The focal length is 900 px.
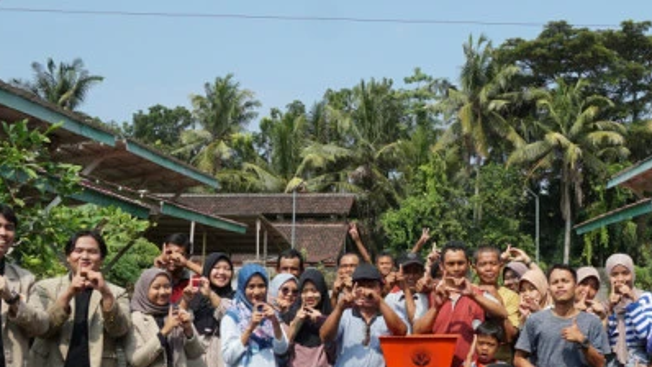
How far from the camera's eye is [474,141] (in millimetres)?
42037

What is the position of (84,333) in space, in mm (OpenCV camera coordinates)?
(-1575, 996, 6132)

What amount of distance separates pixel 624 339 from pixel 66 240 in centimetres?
527

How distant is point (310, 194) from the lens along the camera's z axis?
38659mm

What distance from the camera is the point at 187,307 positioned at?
6577mm

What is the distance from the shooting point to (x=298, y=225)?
37538 mm

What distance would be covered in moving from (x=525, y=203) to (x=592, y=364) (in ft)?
126

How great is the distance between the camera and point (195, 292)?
22.0ft

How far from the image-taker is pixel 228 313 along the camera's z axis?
645cm

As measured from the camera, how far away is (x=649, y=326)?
6.15 meters

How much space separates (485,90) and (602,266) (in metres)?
9.79

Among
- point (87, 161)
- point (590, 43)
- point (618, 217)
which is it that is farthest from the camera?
point (590, 43)

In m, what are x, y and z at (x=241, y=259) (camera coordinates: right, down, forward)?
(-3.08, 2.85, 33.96)

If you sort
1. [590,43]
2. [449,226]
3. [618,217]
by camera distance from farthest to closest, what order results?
[590,43] → [449,226] → [618,217]

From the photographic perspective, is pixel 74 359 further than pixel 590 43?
No

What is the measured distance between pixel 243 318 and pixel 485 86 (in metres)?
36.6

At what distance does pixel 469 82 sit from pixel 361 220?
27.1 ft

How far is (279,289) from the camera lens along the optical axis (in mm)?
6690

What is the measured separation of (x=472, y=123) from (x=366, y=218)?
6.78 m

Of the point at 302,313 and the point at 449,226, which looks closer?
the point at 302,313

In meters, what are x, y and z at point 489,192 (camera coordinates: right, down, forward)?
(7.12, 0.36, 38.80)

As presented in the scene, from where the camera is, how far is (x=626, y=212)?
60.7ft

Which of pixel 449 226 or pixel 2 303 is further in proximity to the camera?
pixel 449 226
